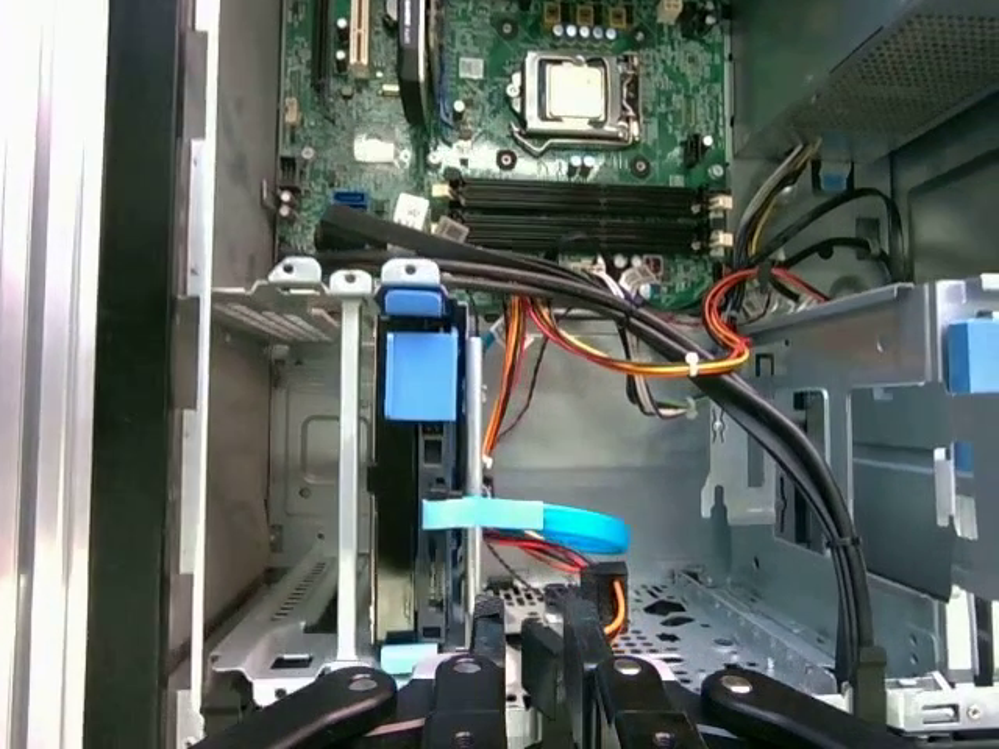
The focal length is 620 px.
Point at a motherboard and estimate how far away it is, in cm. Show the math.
Pixel: (556, 131)
Edges: (278, 155), (726, 155)
Size in pixels = 726 - 278 = 448 px
Actual size ≈ 24.4 cm
Depth = focal length × actual size / size in pixels = 620 × 24.4 / 448 = 33.8 cm
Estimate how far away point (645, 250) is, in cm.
33.3
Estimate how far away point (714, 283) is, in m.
0.340
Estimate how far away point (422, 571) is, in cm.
18.6
